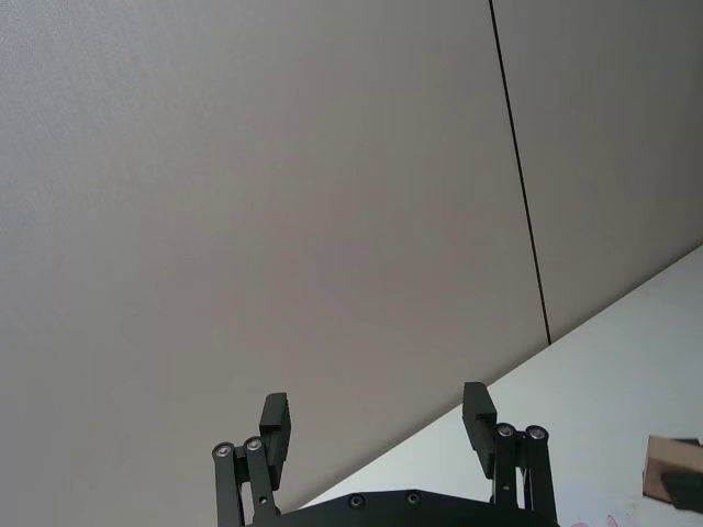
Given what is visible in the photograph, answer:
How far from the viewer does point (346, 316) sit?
0.401 meters

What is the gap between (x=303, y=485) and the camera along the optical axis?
402 millimetres

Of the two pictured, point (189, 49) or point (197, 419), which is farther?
point (197, 419)

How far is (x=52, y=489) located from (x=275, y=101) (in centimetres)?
33.2

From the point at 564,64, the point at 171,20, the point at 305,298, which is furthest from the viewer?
the point at 564,64

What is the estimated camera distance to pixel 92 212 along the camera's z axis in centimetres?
29.8

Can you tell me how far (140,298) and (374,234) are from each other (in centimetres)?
20.2

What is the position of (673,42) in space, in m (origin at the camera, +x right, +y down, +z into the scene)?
(0.423, -0.283, 0.566)

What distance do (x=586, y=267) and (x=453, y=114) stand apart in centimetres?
28.0

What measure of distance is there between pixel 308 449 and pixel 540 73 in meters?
0.458

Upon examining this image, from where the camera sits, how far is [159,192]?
1.035 ft

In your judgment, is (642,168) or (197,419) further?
(642,168)

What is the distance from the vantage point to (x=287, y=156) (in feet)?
1.166

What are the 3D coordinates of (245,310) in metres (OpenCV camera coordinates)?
(-0.089, 0.044, 0.356)

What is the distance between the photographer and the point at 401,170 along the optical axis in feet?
1.333

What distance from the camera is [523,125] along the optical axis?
0.468 meters

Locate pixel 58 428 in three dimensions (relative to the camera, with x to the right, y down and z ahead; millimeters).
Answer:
(-210, 123, 306)

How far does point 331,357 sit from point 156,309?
15.7 centimetres

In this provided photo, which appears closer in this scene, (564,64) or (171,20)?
(171,20)

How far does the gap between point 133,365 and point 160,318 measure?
1.55 inches

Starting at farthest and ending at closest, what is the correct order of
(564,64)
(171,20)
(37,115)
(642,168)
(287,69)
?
1. (642,168)
2. (564,64)
3. (287,69)
4. (171,20)
5. (37,115)

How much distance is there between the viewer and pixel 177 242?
32.5 centimetres

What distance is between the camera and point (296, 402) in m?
0.388
